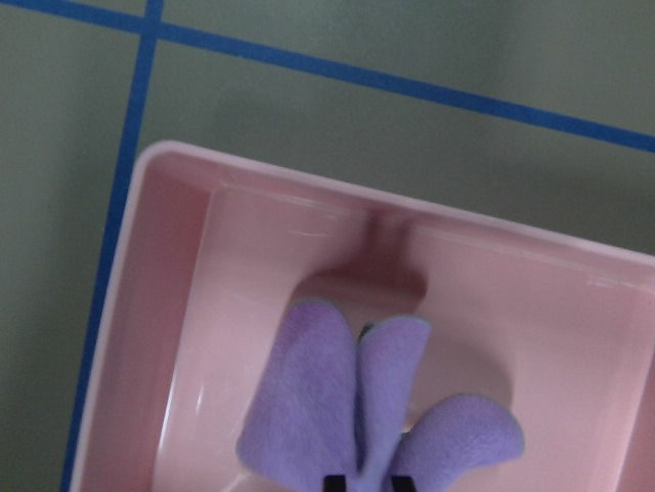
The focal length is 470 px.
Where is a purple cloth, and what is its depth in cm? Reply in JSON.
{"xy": [328, 400], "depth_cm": 20.2}
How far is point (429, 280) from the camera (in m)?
0.300
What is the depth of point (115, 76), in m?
0.294
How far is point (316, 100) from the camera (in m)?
0.298
